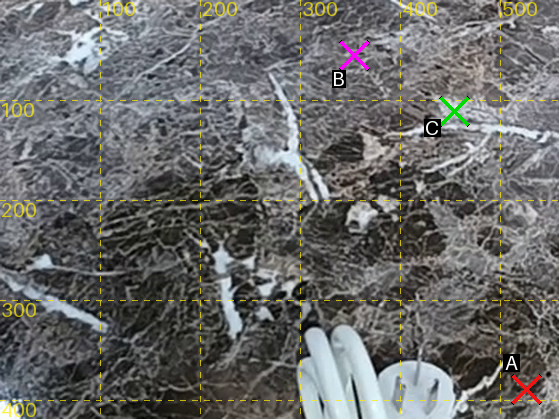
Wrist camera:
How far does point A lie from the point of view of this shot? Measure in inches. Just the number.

9.3

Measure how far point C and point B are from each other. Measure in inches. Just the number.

2.3

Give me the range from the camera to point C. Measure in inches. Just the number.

10.9

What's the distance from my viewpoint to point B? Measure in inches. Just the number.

11.0

